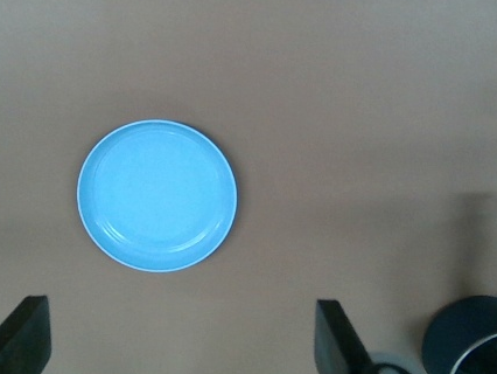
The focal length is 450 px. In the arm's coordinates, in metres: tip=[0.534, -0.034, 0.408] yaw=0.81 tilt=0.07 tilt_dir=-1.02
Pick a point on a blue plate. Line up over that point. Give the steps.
Blue plate: pixel (158, 187)
Spot straight below the gripper: (210, 133)
Gap right in the image ≈ -0.067 m
Gap up in the image ≈ -0.067 m
Image right, in the arm's axes = (cos(yaw), sin(yaw)) = (cos(0.81), sin(0.81)) = (0.689, 0.724)
Image up, in the arm's axes = (-sin(yaw), cos(yaw)) = (-0.724, 0.689)
Move = gap right * image right + gap up * image up = -0.067 * (0.689, 0.724) + (-0.067) * (-0.724, 0.689) = (0.002, -0.095) m
New position = tip + move = (0.534, -0.034) + (0.002, -0.095) = (0.536, -0.129) m
Length of the move = sqrt(0.002^2 + (-0.095)^2) = 0.095 m
Lined up already (within 0.02 m)? 0.095 >= 0.02, so no
